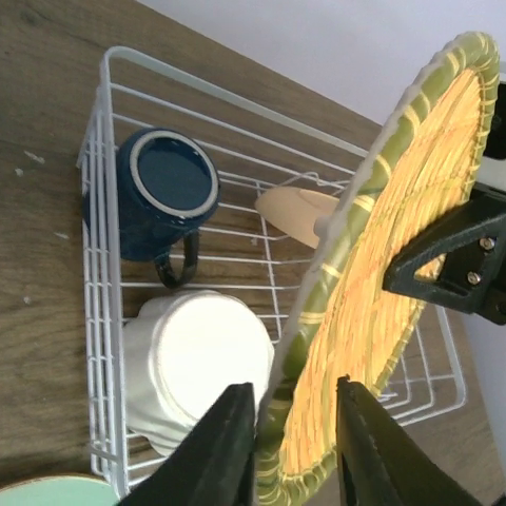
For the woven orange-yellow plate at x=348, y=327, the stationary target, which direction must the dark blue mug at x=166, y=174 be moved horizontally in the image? Right
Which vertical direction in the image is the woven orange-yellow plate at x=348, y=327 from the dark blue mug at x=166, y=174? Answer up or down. Down
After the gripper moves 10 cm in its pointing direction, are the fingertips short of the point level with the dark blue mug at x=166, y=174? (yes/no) Yes
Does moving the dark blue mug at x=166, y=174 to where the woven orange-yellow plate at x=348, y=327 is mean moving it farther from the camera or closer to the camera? Closer
